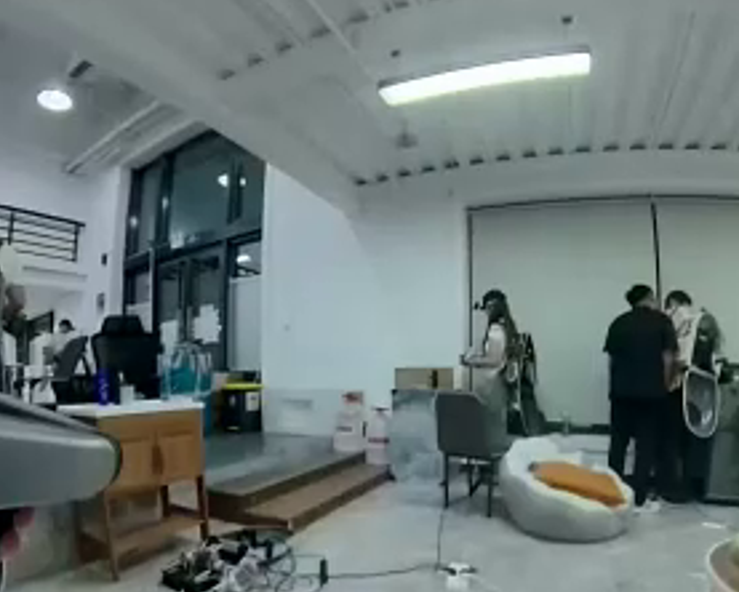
distance from camera to point (446, 292)? Measure in cm. A rough figure will do.
385 cm
How long would a straight line from point (412, 380) to point (124, 396) be? Measure in cm. A rough figure will do.
251 cm
Is point (572, 276) less than 800 cm away from where the picture was taken? (yes/no)
yes
Next: point (278, 556) or point (436, 268), which is closer to the camera?
point (278, 556)
Estimate, in the real 3D scene, the distance from point (572, 276) to point (401, 542). Measure in cm. A rough figure will do.
284 cm
